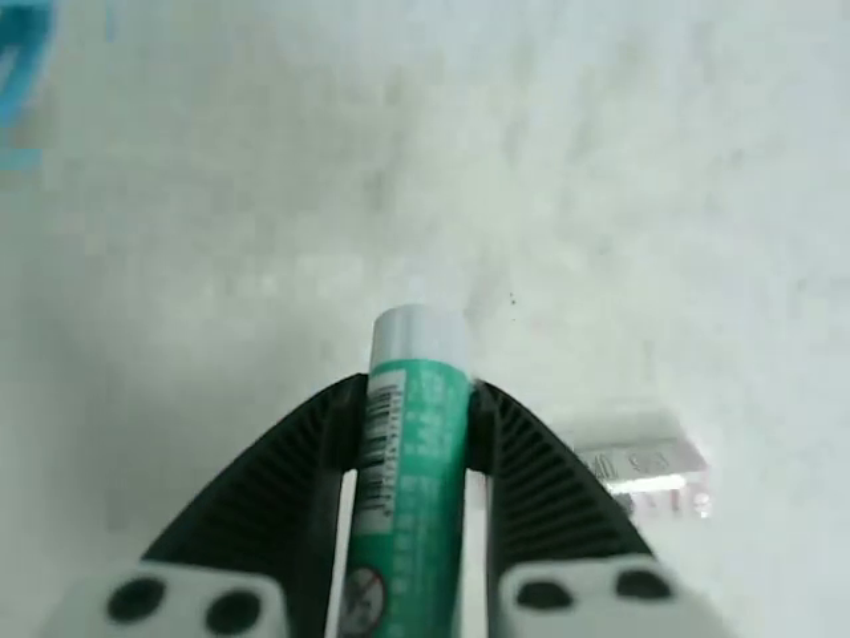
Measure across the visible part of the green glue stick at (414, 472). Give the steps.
Actual size ≈ 2.0 cm
Edges: (357, 469), (465, 476)
Size in the image = √((465 − 357)² + (476 − 469)²) = 108 px
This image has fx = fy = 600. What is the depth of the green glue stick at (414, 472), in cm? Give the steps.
Distance from the camera = focal length × actual size / size in the image = 600 × 2.0 / 108 = 11.1 cm
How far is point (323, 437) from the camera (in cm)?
11.0
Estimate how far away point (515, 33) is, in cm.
15.5
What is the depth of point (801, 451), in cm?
17.4
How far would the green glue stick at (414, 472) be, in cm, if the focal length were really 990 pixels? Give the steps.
Distance from the camera = focal length × actual size / size in the image = 990 × 2.0 / 108 = 18.3 cm
